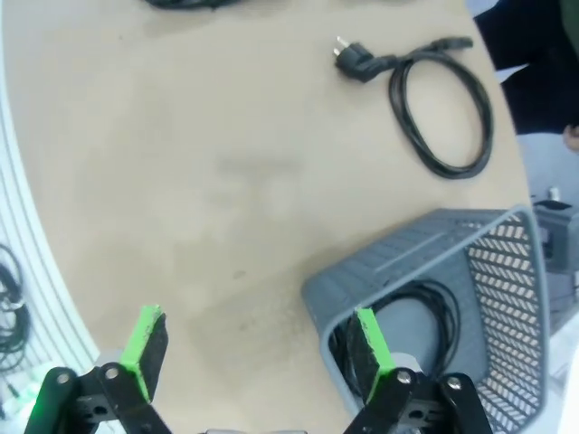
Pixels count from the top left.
### What's the distance to the spot at pixel (182, 378) from the camera position? Answer in a sentence.
In this image, the depth of the spot at pixel (182, 378) is roughly 0.318 metres.

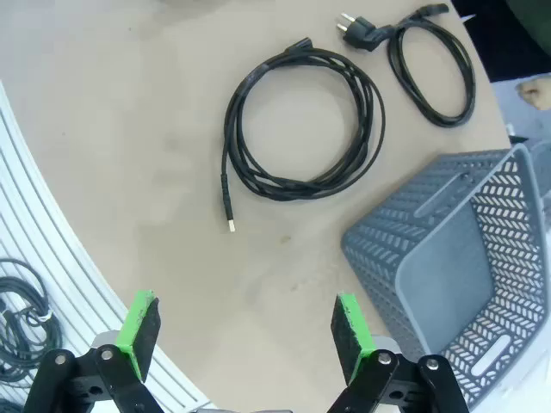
### What's the distance to the spot at pixel (467, 372) from the camera position? Answer in a sentence.
In this image, the depth of the spot at pixel (467, 372) is roughly 0.361 metres.

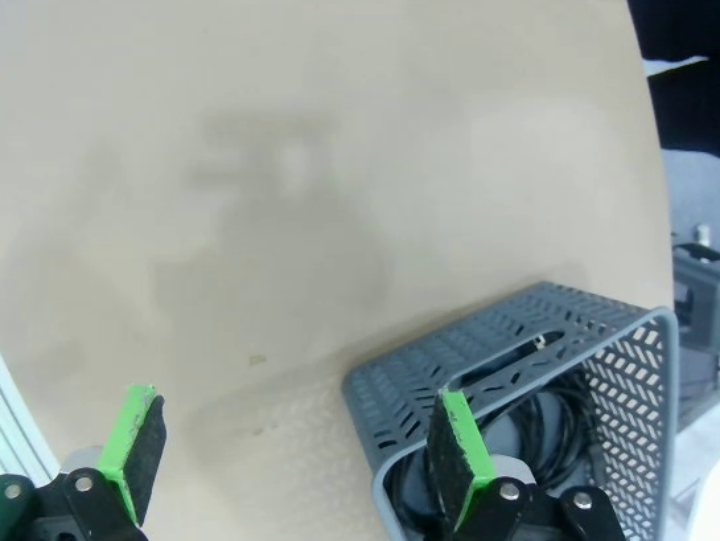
### What's the distance to the spot at pixel (24, 478) from the camera position? Answer in a sentence.
In this image, the depth of the spot at pixel (24, 478) is roughly 0.079 metres.

